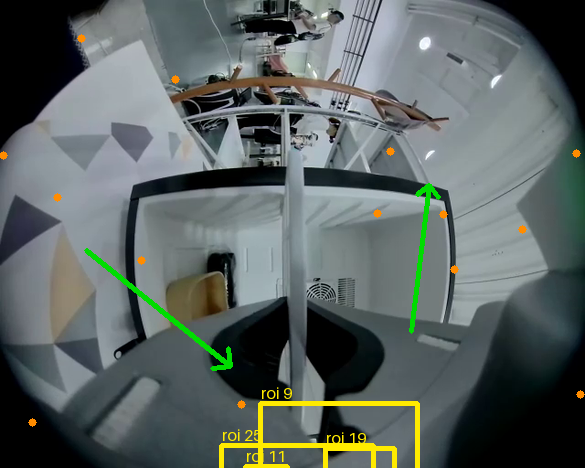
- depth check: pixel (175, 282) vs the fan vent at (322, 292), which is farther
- The fan vent at (322, 292).
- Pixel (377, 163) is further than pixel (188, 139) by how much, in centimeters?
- Around 87.0 cm.
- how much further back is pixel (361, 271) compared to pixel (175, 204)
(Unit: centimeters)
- Around 20.7 cm.
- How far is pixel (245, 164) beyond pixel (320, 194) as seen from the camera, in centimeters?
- Around 99.6 cm.
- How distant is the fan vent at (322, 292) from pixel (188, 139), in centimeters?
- Around 48.7 cm.
